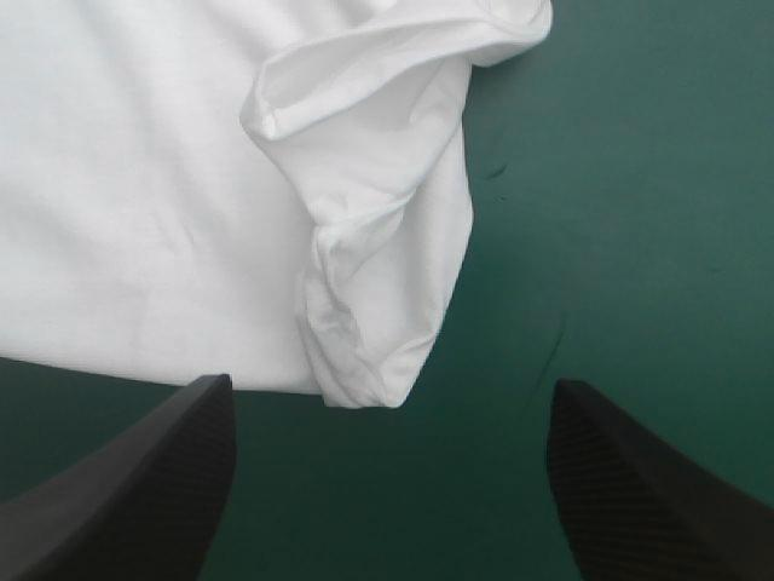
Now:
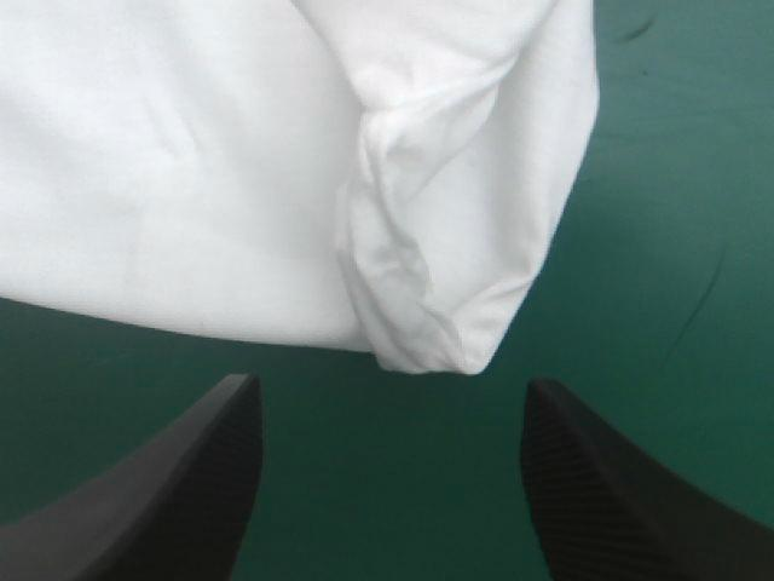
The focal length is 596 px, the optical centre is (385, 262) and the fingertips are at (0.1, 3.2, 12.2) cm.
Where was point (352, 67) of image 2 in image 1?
[308, 199]
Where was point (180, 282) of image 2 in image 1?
[175, 345]
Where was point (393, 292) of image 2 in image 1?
[335, 343]
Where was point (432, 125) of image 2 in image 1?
[359, 233]
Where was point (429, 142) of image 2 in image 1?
[358, 244]
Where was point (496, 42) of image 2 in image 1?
[399, 183]
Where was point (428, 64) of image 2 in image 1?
[357, 197]
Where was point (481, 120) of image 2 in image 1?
[393, 230]
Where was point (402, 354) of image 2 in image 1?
[341, 390]
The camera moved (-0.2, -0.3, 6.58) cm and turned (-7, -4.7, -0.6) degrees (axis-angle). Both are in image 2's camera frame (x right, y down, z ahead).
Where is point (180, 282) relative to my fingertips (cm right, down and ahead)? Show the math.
In image 1: (175, 345)
Lens distortion: small
Without the rotation = (175, 345) rotated by (7, 4.7, 0.6) degrees = (230, 269)
Disparity in x = 230 - 180 = 50 px
Pixels from centre = 230 - 385 = -155 px
Depth = (focal length * move right - pixels from centre * move ahead) / disparity = (596 * (-0.2) - (-155) * 6.58) / 50 = (-119.2 - (-1019.9)) / 50 = 900.7 / 50 = 18.0 cm
Right of the camera = (x - centre x) * depth / focal length = (180 - 385) * 18.0 / 596 = -6.2 cm
Down from the camera = (y - centre y) * depth / focal length = (282 - 262) * 18.0 / 596 = 0.6 cm
From the fingertips = (right, down, depth) - fingertips = (-6.2, 0.6, 18.0) - (0.1, 3.2, 12.2) = (-6.3, -2.6, 5.8) cm
If I closed now, would that point be between the fingertips? no
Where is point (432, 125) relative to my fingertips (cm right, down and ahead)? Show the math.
In image 1: (359, 233)
Lens distortion: small
Without the rotation = (359, 233) rotated by (7, 4.7, 0.6) degrees = (409, 159)
Disparity in y = 159 - 125 = 34 px
Pixels from centre = 159 - 262 = -103 px
Depth = (focal length * move down - pixels from centre * move ahead) / disparity = (596 * (-0.3) - (-103) * 6.58) / 34 = (-178.8 - (-677.74)) / 34 = 498.94 / 34 = 14.7 cm
Right of the camera = (x - centre x) * depth / focal length = (432 - 385) * 14.7 / 596 = 1.2 cm
Down from the camera = (y - centre y) * depth / focal length = (125 - 262) * 14.7 / 596 = -3.4 cm
From the fingertips = (right, down, depth) - fingertips = (1.2, -3.4, 14.7) - (0.1, 3.2, 12.2) = (1.1, -6.6, 2.5) cm
If I closed now, would that point be between the fingertips? no
